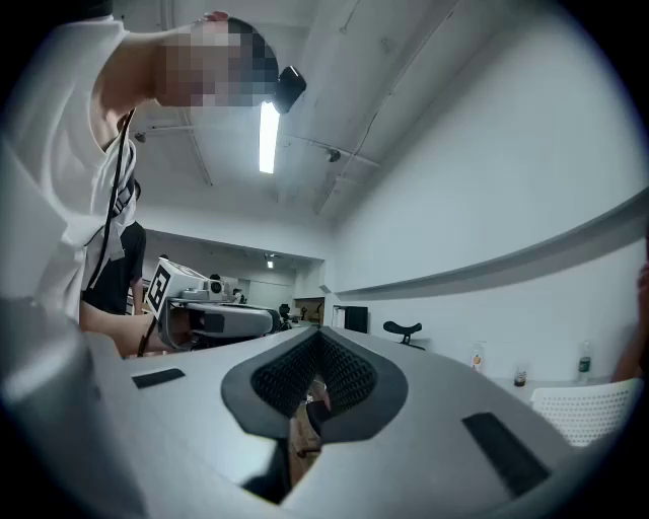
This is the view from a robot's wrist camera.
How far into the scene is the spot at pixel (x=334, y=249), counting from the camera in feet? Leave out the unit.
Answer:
10.5
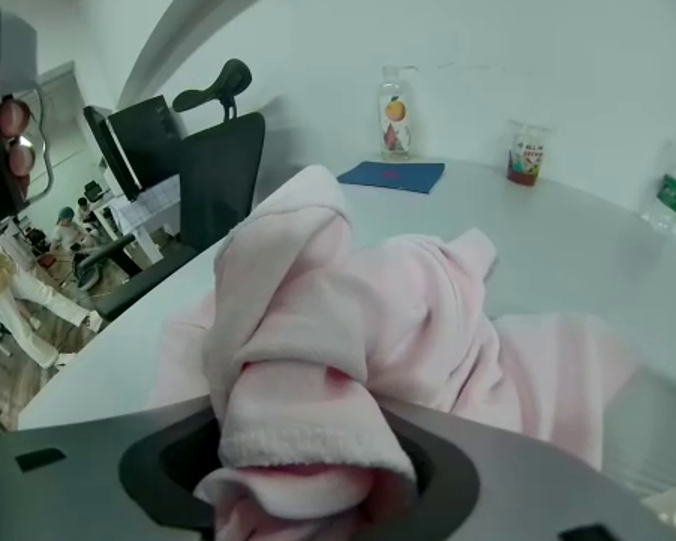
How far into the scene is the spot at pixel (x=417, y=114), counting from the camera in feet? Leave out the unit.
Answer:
1.7
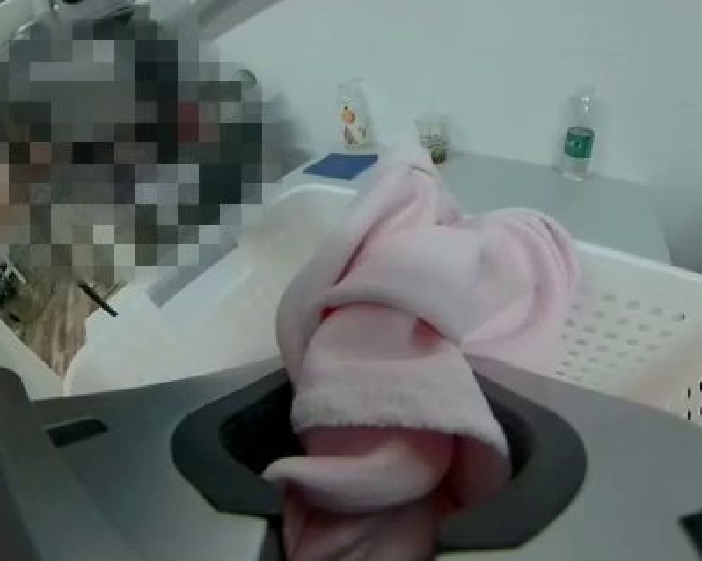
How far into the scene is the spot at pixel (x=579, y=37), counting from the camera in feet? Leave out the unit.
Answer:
0.9
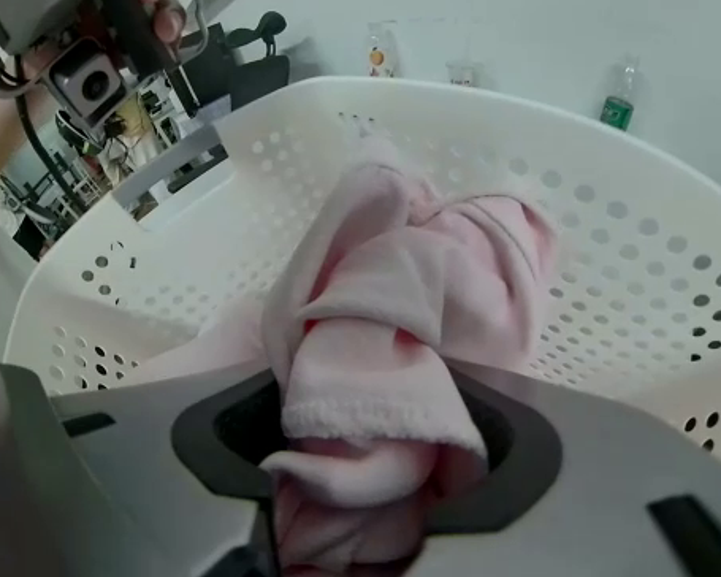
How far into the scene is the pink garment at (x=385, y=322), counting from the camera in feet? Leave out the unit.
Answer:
0.3
